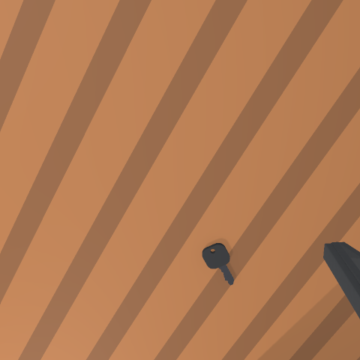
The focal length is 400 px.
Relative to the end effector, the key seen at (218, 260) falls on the right.
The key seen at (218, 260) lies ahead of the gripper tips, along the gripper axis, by 181 millimeters.
